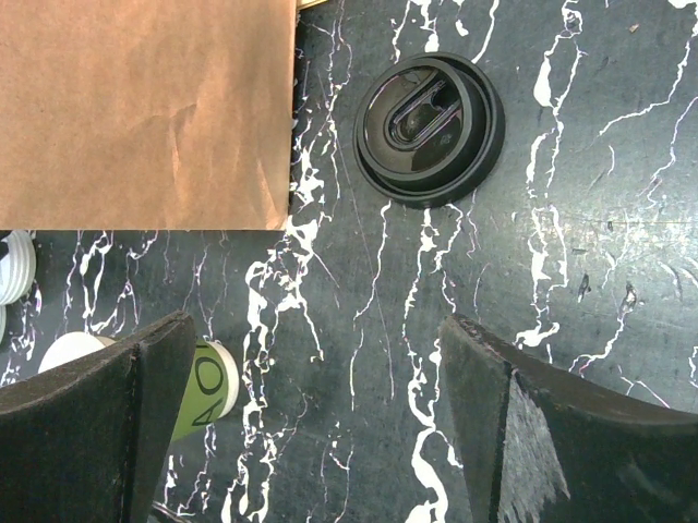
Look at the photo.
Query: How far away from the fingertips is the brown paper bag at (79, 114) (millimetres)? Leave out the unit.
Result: 147
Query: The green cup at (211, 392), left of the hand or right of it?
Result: left
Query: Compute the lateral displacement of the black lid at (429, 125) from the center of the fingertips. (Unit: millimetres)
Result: 60 right
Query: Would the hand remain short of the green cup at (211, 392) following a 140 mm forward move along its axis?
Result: No.
